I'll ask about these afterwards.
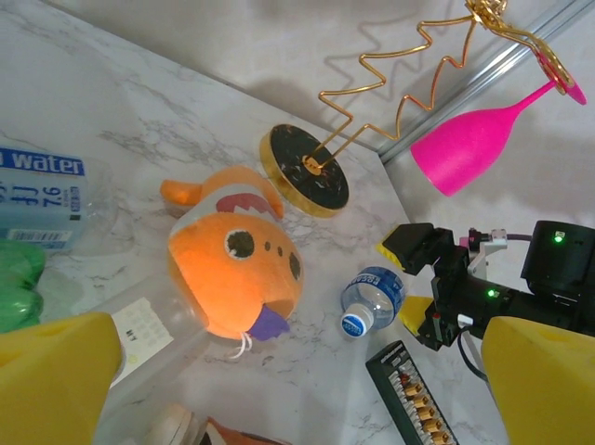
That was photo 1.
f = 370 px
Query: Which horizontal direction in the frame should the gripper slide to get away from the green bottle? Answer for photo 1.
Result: right
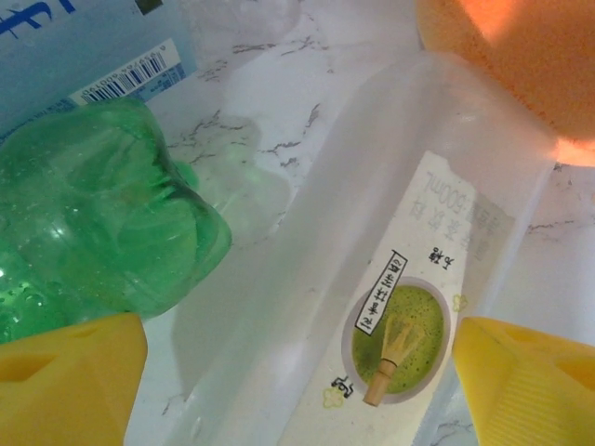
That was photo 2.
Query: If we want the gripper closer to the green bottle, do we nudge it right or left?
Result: left
